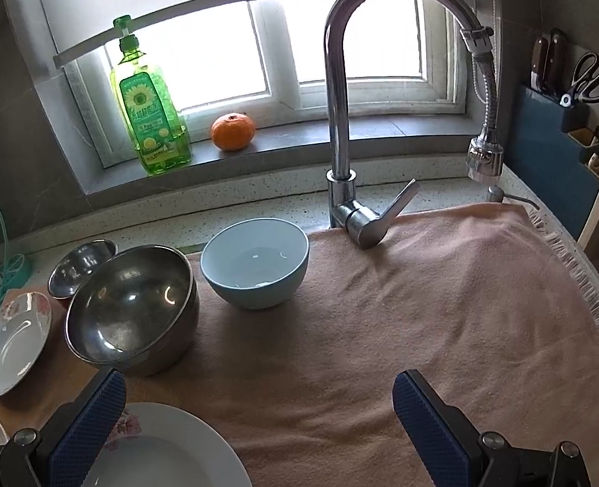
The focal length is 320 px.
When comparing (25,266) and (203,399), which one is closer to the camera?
(203,399)

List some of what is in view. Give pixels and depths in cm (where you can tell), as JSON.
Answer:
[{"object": "knife block", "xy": [566, 126]}, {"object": "blue bowl", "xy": [255, 263], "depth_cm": 34.3}, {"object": "chrome faucet", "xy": [339, 126], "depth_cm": 34.0}]

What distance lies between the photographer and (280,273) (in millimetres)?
332

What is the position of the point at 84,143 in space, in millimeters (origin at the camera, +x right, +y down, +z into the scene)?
(-416, -214, 507)

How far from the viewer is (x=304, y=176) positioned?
1.762 ft

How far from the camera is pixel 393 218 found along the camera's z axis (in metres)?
0.371

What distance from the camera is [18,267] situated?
0.456 meters

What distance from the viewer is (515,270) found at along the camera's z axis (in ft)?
1.087

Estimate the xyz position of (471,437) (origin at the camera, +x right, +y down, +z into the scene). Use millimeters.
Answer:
(51, 52, 68)

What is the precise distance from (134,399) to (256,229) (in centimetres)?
22.5

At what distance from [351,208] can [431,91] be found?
17.52 inches

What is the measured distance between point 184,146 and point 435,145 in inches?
17.47

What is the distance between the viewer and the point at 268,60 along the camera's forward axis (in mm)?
523

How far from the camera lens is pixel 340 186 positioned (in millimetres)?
387

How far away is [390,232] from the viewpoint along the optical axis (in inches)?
15.76

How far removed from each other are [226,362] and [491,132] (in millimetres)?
396

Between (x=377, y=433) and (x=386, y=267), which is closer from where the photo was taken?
(x=377, y=433)

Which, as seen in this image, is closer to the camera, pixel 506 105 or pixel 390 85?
pixel 506 105
